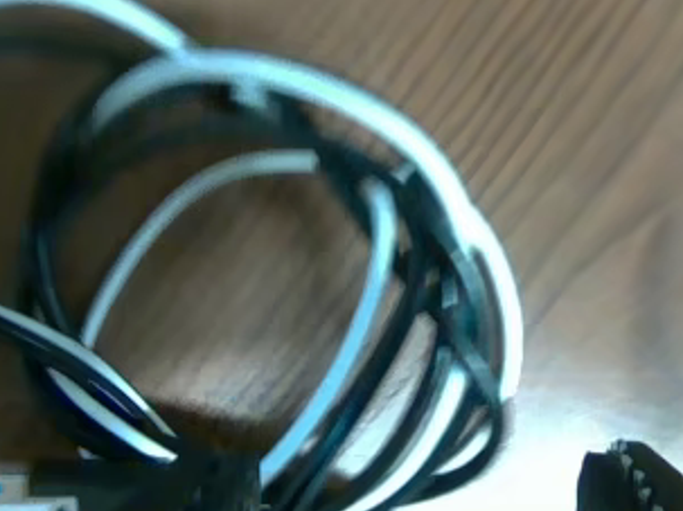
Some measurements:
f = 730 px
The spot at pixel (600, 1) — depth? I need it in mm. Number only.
197
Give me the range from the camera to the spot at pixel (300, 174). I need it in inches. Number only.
7.1
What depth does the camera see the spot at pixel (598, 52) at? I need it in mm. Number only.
196
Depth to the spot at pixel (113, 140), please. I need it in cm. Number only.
17.4
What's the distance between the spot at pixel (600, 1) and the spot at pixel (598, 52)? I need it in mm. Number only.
15
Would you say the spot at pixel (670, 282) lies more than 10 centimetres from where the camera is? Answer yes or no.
yes
